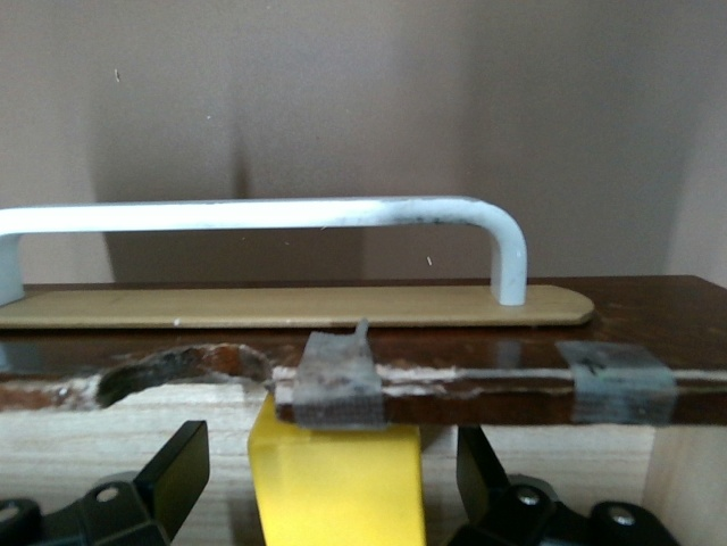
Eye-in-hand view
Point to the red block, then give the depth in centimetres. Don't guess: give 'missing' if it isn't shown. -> missing
Point to the yellow block, then give the depth in centimetres. Don't guess: give 'missing' if it isn't shown. -> (337,490), 13.2 centimeters
